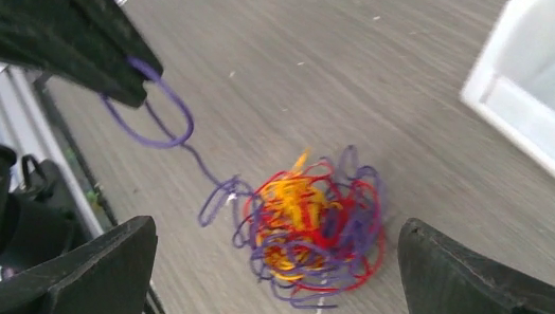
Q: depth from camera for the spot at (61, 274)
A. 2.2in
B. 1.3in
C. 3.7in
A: C
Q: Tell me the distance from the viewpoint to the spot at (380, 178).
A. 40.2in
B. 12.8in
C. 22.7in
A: B
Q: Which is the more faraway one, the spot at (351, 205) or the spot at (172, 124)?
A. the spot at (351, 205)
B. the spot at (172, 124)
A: B
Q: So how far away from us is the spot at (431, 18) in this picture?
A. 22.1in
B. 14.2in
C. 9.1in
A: B
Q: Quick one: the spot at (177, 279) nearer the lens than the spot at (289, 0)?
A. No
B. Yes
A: B
